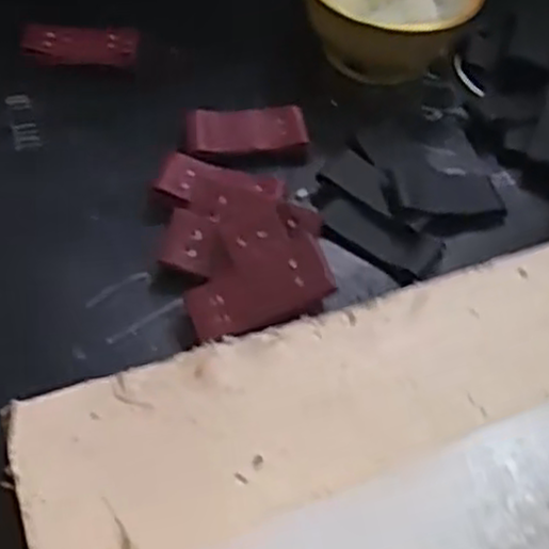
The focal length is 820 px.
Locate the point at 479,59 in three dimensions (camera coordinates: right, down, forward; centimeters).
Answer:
(12.8, -13.5, 50.5)

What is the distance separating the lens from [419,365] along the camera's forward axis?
331 millimetres

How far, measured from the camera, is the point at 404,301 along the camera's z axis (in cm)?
35.0

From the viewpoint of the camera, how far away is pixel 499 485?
0.277 meters

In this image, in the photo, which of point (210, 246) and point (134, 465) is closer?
point (134, 465)

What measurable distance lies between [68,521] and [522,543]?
0.151 metres

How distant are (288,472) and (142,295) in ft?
0.383

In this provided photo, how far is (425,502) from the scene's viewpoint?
0.270 m

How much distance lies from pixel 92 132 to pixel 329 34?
143mm

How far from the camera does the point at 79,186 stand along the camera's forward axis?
1.343 feet

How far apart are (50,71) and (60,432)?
0.790 feet

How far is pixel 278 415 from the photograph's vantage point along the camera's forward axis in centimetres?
31.3

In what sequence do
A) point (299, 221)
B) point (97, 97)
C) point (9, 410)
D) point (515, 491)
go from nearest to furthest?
point (515, 491) < point (9, 410) < point (299, 221) < point (97, 97)

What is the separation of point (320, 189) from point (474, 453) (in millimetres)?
174

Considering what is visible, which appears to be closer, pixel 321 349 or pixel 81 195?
pixel 321 349

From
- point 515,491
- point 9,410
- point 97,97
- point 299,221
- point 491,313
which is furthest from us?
point 97,97

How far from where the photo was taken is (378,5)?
0.486 metres

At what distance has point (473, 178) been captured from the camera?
433mm

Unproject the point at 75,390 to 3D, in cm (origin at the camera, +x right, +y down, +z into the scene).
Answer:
(-7.5, 4.4, 31.1)

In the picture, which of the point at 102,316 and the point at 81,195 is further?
the point at 81,195

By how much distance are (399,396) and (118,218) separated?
16.4 centimetres

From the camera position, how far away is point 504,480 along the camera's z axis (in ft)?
0.912

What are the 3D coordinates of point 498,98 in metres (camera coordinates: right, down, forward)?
(0.128, -0.101, 0.463)
